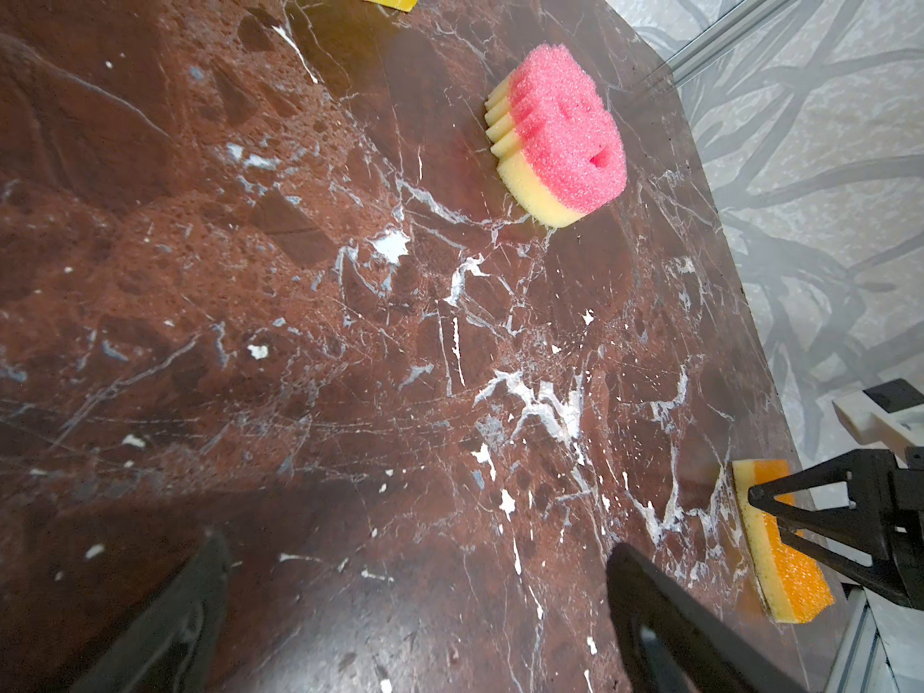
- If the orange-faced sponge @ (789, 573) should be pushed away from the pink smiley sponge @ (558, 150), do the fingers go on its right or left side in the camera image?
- left
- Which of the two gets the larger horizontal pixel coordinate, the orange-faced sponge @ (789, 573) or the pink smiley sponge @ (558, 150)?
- the orange-faced sponge
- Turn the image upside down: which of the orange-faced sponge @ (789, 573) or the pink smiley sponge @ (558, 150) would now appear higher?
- the orange-faced sponge
